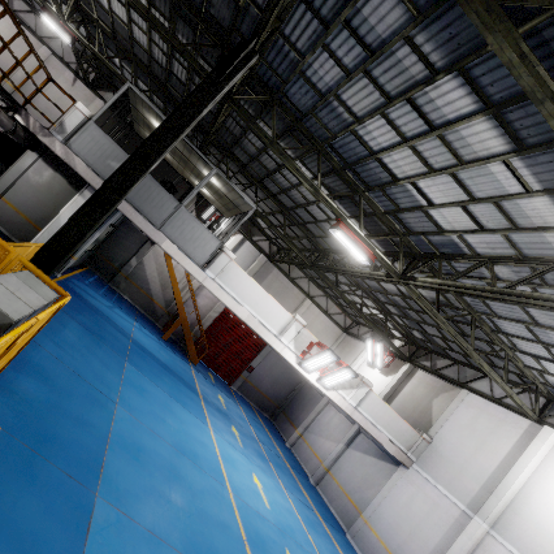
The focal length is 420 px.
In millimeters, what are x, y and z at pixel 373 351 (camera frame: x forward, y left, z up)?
(24591, -5518, -4319)

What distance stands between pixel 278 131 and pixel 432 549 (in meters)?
15.2

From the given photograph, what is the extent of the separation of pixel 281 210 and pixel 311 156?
261 inches

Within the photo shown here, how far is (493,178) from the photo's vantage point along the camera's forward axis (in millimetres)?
8618

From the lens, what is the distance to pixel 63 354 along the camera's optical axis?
10.6 m

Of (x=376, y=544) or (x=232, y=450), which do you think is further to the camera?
(x=376, y=544)

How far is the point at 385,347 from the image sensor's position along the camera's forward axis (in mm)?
25200

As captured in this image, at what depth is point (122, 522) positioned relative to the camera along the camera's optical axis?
669cm

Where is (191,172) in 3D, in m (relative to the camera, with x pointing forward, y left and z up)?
(17.74, 3.73, 4.53)

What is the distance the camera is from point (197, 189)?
14449mm

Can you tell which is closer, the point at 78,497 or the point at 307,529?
the point at 78,497

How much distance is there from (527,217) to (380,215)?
4654mm

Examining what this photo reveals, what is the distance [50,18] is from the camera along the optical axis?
16.3 metres

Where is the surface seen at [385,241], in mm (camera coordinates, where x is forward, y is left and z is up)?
(14880, -3744, 1258)

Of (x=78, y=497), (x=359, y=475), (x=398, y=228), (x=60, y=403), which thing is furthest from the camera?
(x=359, y=475)

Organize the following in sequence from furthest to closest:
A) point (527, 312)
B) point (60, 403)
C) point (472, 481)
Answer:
point (472, 481), point (527, 312), point (60, 403)

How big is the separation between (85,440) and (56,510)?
7.38 ft

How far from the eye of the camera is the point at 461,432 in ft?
57.0

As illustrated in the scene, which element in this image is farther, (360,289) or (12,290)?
(360,289)

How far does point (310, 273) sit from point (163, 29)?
18.9m

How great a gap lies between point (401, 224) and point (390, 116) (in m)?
4.28

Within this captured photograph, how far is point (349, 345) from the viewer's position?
28.7m

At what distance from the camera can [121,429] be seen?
31.2 feet
